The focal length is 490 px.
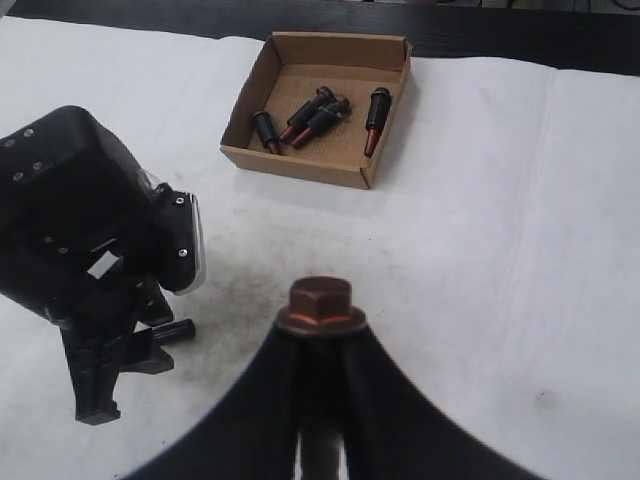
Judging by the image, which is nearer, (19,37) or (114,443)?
(114,443)

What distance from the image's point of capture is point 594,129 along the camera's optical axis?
0.43 meters

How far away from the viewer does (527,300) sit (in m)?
0.39

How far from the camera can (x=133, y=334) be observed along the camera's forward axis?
1.165 feet

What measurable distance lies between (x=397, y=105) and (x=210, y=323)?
10.83 inches

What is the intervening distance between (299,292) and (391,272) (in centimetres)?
32.5

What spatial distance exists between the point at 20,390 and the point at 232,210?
265 mm

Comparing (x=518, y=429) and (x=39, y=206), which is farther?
(x=518, y=429)

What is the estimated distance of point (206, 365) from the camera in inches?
17.12

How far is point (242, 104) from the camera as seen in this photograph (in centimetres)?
51.5

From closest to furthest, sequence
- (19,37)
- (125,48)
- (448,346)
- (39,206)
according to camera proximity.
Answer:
(39,206) → (448,346) → (125,48) → (19,37)

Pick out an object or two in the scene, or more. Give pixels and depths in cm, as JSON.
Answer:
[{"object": "cardboard box", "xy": [300, 169], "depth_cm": 46.9}, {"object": "copper-coloured bolt", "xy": [321, 304], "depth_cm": 10.7}]

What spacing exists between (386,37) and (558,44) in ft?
0.54

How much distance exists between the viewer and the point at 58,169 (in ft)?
0.80

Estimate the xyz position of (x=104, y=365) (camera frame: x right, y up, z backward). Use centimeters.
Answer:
(-13.6, -9.3, -31.1)

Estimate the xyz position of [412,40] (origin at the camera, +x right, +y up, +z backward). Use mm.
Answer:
(100, 191, -529)

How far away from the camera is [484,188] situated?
435 millimetres

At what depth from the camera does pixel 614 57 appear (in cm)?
45.3
